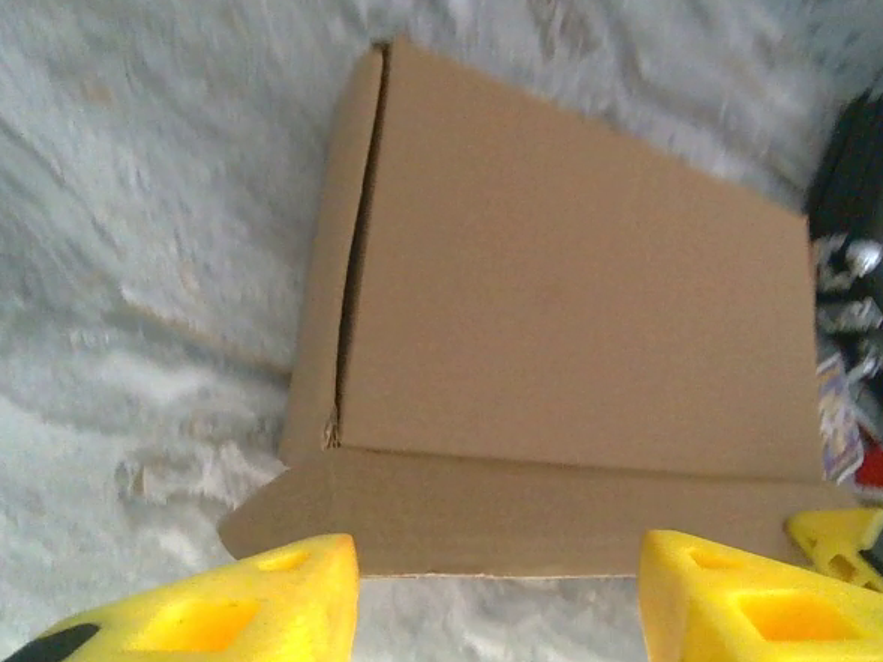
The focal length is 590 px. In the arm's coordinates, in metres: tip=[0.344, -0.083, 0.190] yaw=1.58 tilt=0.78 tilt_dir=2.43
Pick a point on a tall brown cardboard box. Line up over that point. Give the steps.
Tall brown cardboard box: pixel (558, 354)
Spot straight below the gripper: (316, 494)
Error right in the image ≈ 0.099 m
Error up in the image ≈ 0.047 m
Image right, in the arm's axes = (cos(yaw), sin(yaw)) = (cos(1.58), sin(1.58)) = (-0.009, 1.000)
Image up, in the arm's axes = (-sin(yaw), cos(yaw)) = (-1.000, -0.009)
Move = error right × image right + error up × image up = 0.099 × (-0.009, 1.000) + 0.047 × (-1.000, -0.009) = (-0.048, 0.099) m
New position = tip + move = (0.344, -0.083) + (-0.048, 0.099) = (0.296, 0.016) m
Length of the move = √((-0.048)² + 0.099²) = 0.110 m
Lined up to begin with (within 0.02 m)? 0.110 ≥ 0.02, so no
